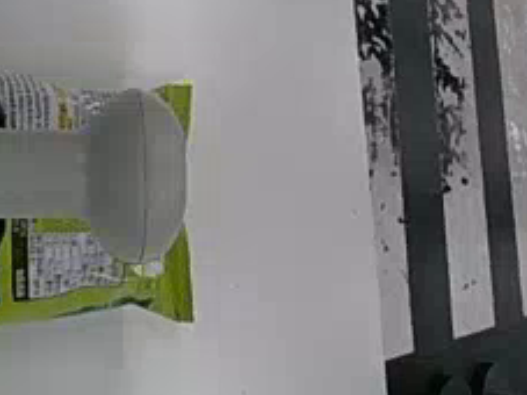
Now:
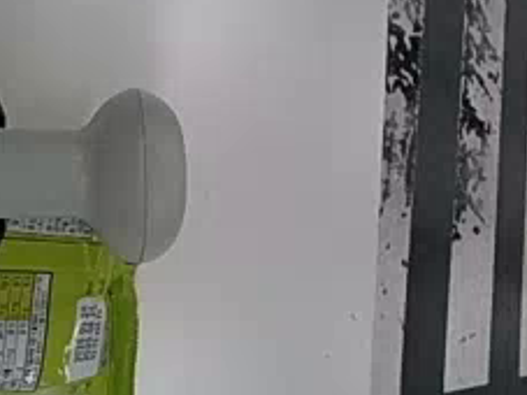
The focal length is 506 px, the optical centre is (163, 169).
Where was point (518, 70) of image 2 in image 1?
[484, 26]
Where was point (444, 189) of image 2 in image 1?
[429, 145]
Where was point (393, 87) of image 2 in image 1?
[367, 53]
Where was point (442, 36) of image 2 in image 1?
[407, 1]
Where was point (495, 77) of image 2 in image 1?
[463, 34]
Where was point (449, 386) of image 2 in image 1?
[458, 332]
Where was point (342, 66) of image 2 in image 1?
[318, 25]
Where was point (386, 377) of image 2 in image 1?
[397, 330]
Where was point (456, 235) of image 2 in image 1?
[446, 188]
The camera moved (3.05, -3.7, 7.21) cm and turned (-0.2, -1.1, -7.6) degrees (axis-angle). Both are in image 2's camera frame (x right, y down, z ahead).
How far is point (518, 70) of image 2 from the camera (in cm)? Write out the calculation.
Same point in image 1: (484, 26)
Lens distortion: small
Without the rotation = (484, 26) rotated by (0.2, 1.1, 7.6) degrees = (515, 67)
Disparity in x = 515 - 518 = -3 px, too small to triangulate
Depth ~ 250.3 cm
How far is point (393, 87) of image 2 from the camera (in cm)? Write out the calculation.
Same point in image 1: (367, 53)
Lens distortion: small
Without the rotation = (367, 53) rotated by (0.2, 1.1, 7.6) degrees = (392, 79)
Disparity in y = 79 - 87 = -8 px, too small to triangulate
Depth ~ 185.6 cm
